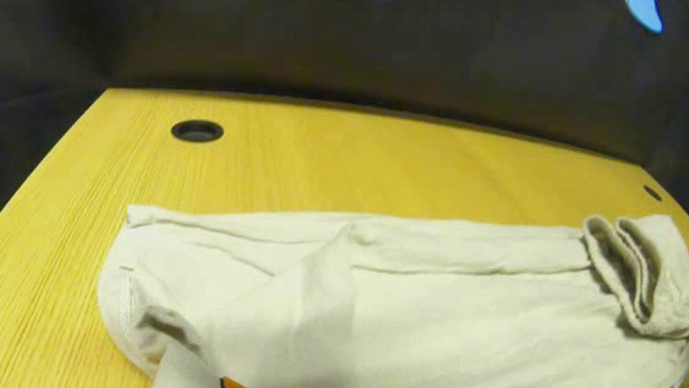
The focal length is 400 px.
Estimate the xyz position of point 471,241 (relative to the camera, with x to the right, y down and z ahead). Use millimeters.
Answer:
(100, 38, 289)

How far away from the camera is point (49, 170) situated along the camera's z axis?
26.2cm

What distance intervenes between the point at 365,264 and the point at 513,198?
0.25 meters

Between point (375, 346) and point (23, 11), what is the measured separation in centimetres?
47.7

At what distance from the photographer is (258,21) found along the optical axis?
0.40 m

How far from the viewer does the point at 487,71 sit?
52.4 centimetres

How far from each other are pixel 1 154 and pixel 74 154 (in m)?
0.18

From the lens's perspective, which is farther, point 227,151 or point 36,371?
point 227,151

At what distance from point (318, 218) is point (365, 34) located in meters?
0.30

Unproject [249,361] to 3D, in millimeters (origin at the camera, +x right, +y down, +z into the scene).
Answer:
(-39, 88, 162)

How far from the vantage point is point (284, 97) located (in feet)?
1.64

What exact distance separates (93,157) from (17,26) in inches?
8.41

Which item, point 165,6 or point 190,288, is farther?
point 165,6

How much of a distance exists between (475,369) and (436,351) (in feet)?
0.09

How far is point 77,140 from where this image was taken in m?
0.32

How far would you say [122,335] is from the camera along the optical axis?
147 mm

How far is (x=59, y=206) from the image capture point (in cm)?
22.8

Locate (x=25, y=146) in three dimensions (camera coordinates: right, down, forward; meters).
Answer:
(-0.387, -0.078, 0.364)

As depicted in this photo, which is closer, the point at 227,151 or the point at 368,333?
the point at 368,333

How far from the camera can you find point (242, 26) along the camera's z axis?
0.40 m

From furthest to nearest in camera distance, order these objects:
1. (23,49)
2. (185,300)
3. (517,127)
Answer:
1. (517,127)
2. (23,49)
3. (185,300)

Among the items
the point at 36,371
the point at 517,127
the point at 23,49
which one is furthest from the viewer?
the point at 517,127

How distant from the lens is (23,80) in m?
0.32
